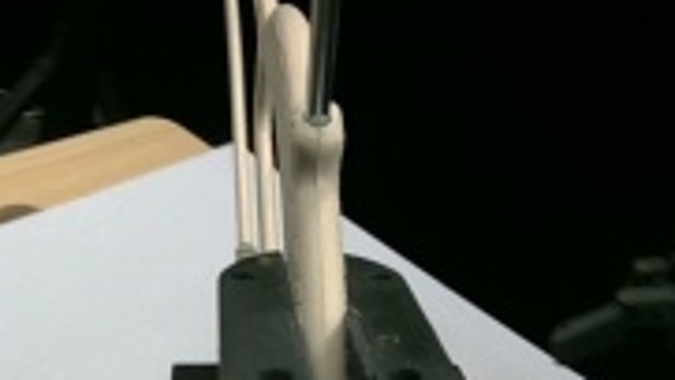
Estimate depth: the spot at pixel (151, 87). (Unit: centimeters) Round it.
~155 centimeters

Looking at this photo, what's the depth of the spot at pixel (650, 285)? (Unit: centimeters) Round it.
~44 centimeters

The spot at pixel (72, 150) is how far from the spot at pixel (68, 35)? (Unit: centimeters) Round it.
~91 centimeters

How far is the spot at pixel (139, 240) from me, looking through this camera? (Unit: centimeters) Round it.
~61 centimeters

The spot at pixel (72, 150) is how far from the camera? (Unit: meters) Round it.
~0.72 meters

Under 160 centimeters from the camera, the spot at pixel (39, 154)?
yes

